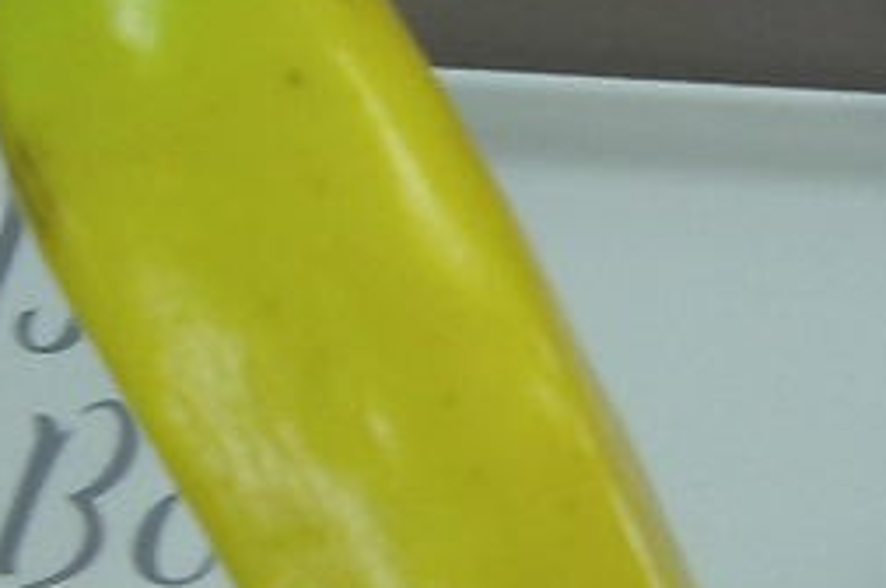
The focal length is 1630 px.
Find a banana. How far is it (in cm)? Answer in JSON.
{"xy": [281, 243], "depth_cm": 13.6}
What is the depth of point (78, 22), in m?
0.138
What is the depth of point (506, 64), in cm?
27.8
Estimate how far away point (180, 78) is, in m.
0.137
